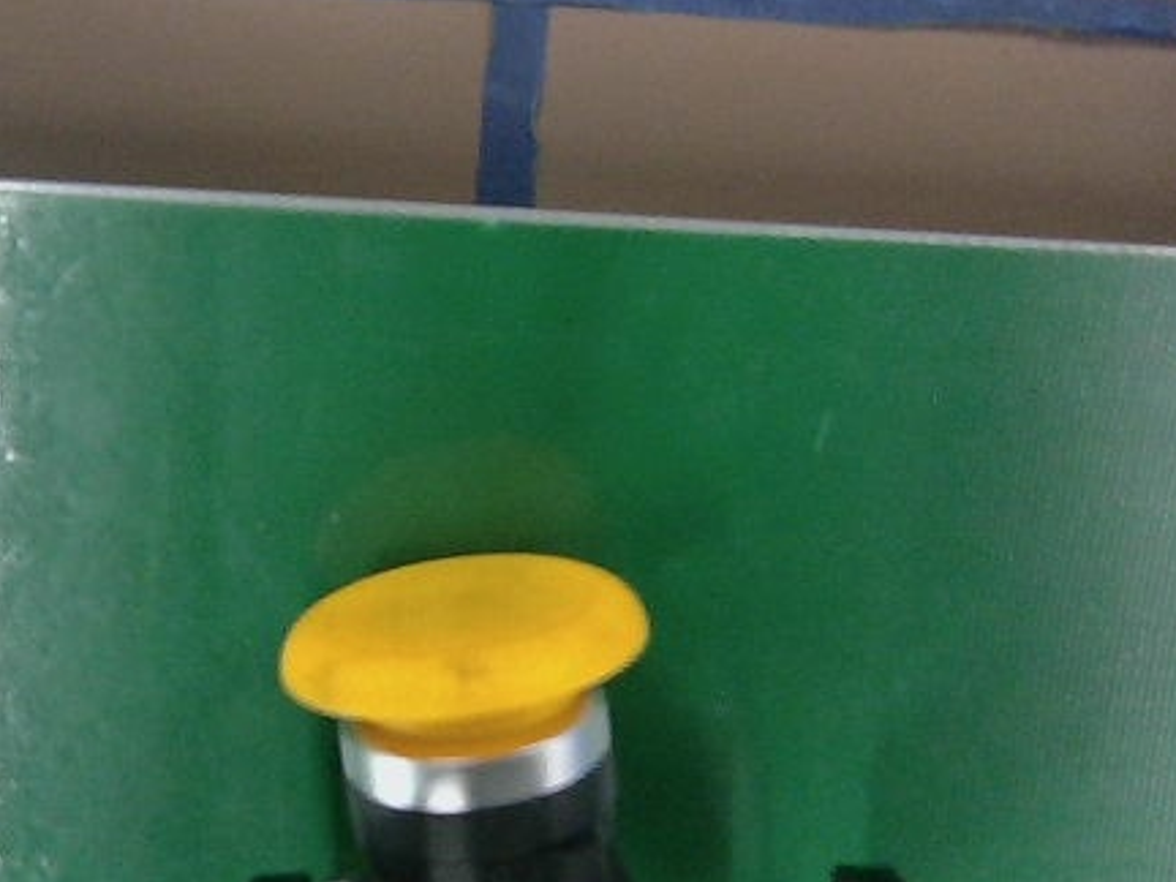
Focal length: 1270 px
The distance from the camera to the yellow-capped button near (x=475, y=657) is 13.9 centimeters.
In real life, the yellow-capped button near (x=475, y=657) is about 4.1 centimeters long.
